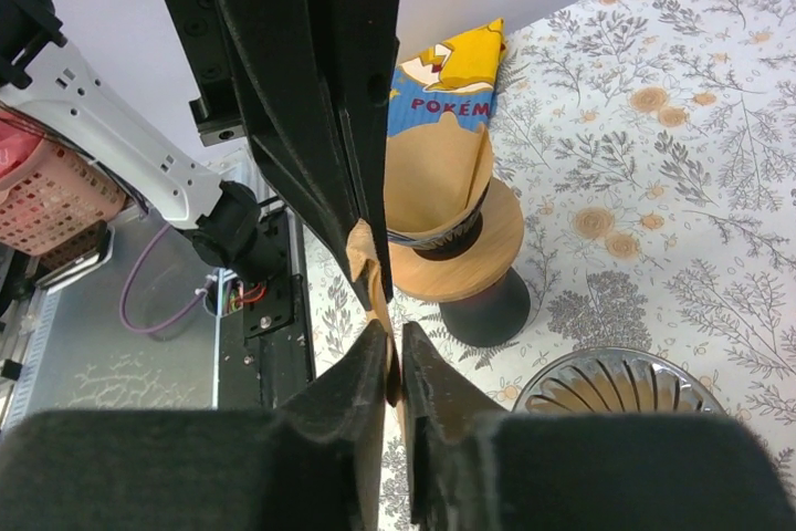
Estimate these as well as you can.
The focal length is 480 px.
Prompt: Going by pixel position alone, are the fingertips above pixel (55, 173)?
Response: No.

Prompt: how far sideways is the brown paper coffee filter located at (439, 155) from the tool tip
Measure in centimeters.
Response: Close to 3.1 centimeters to the right.

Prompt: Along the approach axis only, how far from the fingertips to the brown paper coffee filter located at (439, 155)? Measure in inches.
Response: Looks like 8.1 inches.

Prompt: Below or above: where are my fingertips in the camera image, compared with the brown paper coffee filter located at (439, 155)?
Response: In the camera image, the fingertips are below the brown paper coffee filter located at (439, 155).

